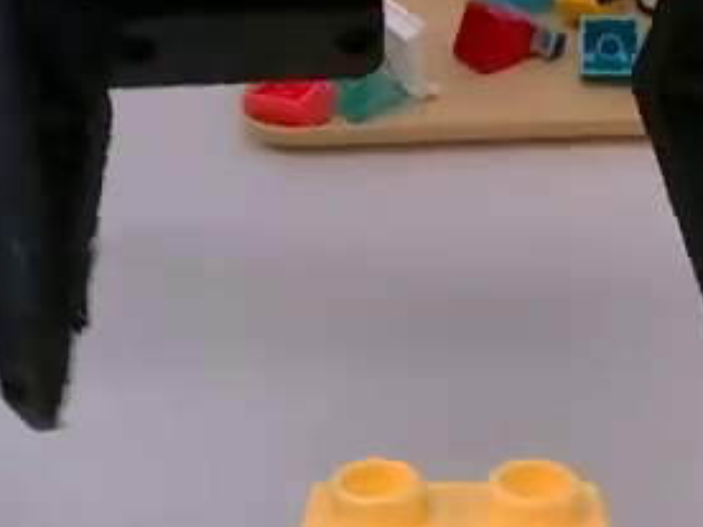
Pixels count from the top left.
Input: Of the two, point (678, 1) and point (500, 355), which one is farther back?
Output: Point (500, 355).
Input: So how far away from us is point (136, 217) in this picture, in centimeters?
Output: 48.8 centimetres.
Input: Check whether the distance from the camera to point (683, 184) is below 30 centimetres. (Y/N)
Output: Y.
